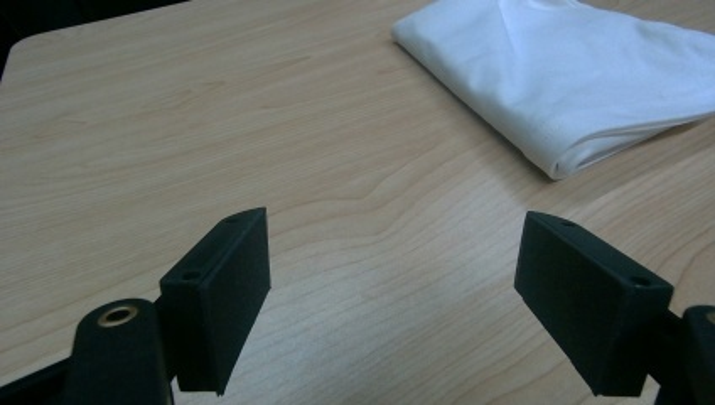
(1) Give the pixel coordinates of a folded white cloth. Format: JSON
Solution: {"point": [572, 76]}
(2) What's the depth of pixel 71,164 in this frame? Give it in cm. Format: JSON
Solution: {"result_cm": 22.8}
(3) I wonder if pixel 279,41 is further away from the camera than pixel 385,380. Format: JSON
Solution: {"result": true}
